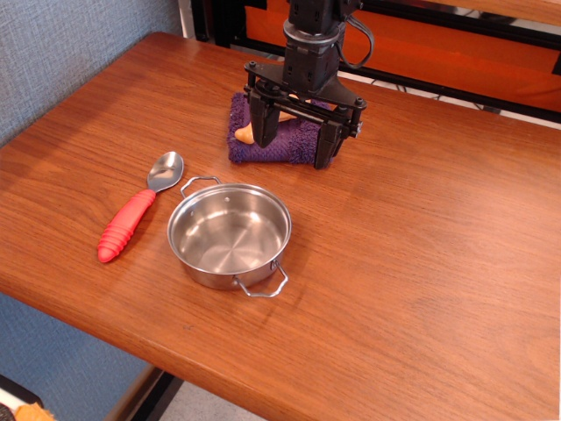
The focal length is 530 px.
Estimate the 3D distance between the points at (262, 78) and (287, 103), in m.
0.031
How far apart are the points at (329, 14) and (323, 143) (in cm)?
9.7
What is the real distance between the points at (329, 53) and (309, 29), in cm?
2.9
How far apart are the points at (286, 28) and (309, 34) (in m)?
0.018
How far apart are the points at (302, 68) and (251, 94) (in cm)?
5.3
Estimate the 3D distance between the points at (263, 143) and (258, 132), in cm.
1.3
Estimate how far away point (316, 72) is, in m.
0.383
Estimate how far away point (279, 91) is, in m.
0.429
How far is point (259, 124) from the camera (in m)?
0.435
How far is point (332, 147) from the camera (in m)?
0.413
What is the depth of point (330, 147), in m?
0.414
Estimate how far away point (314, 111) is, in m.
0.413
